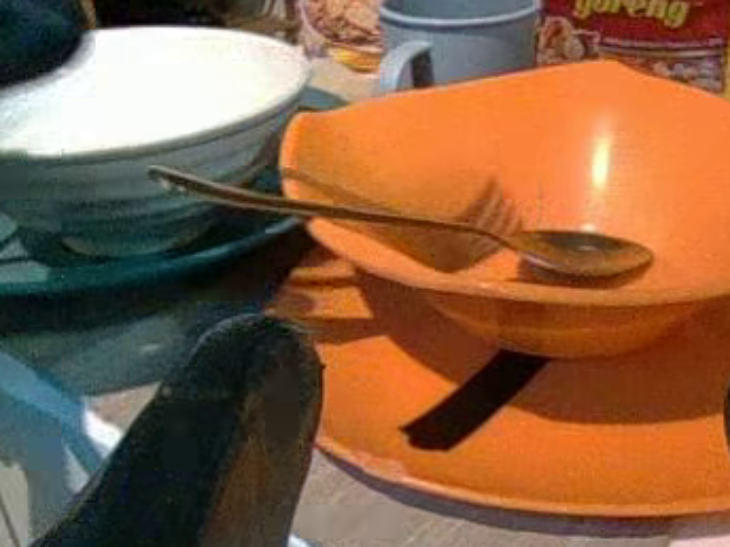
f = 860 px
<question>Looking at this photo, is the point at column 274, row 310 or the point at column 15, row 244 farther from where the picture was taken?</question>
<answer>the point at column 15, row 244</answer>
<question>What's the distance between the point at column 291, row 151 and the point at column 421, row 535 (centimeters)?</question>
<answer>14.4 cm</answer>
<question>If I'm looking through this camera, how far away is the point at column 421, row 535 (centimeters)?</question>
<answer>22.8 cm</answer>
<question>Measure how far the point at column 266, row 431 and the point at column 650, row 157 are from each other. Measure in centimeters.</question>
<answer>29.0 cm</answer>
